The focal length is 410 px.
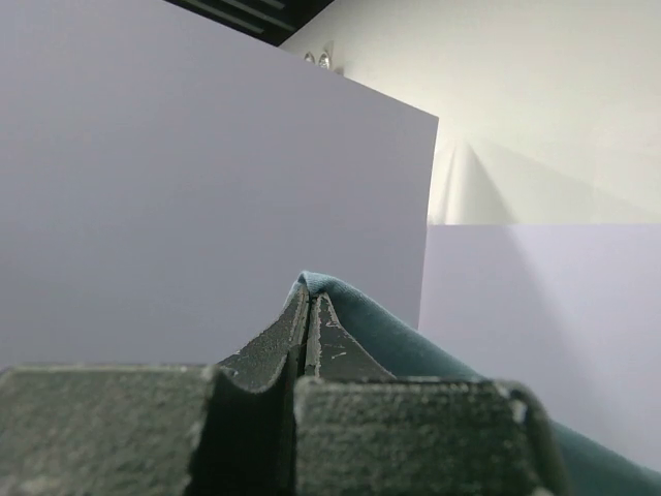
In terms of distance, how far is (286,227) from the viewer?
36.00 inches

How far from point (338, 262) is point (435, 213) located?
1.492ft

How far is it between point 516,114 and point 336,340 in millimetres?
1212

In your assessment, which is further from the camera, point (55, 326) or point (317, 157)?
point (317, 157)

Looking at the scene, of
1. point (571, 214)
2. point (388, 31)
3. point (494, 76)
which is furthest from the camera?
point (388, 31)

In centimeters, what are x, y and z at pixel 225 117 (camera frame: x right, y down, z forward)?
(-21.0, -27.1, 82.0)

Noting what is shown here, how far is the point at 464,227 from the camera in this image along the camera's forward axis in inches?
44.11

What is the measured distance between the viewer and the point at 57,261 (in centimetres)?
67.3

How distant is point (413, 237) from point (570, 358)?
48.1 centimetres

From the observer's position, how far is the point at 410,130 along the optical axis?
1.119 m

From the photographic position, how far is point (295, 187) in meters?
0.922

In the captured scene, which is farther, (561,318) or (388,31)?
(388,31)

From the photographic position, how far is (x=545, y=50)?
1.074 m

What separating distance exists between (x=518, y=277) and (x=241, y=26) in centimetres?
212.2

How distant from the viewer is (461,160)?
1243 mm

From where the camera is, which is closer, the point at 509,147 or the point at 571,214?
the point at 571,214

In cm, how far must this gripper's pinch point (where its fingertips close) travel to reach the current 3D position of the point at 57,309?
70.1

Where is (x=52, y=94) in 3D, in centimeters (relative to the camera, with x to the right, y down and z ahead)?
(-45.3, -25.5, 65.3)

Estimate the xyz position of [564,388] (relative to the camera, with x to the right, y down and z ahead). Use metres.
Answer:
(0.506, 0.295, 0.860)

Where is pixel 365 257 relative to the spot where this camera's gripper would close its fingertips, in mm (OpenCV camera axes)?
(99, 1, 899)

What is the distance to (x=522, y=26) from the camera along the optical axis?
1149mm

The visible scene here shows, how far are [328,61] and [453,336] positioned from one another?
1.507 m

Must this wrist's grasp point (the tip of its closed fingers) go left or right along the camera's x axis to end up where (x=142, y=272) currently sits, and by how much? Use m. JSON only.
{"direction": "left", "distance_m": 0.342}

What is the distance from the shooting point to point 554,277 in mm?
913

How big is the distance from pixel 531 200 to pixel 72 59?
1044mm

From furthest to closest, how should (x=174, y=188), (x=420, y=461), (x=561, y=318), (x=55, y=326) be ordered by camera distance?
(x=561, y=318)
(x=174, y=188)
(x=55, y=326)
(x=420, y=461)

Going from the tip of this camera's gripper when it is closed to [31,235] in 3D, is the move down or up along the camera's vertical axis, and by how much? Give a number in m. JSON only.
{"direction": "up", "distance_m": 0.043}
